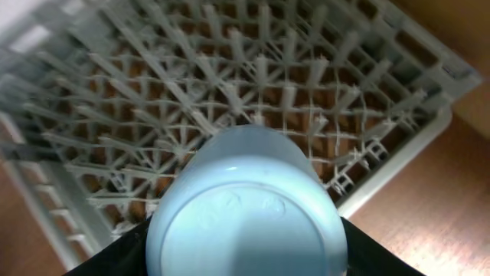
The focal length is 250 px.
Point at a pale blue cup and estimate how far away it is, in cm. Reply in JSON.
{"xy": [249, 203], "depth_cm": 6.9}
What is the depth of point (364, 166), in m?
0.356
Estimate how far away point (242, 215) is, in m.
0.070
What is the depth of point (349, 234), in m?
0.077
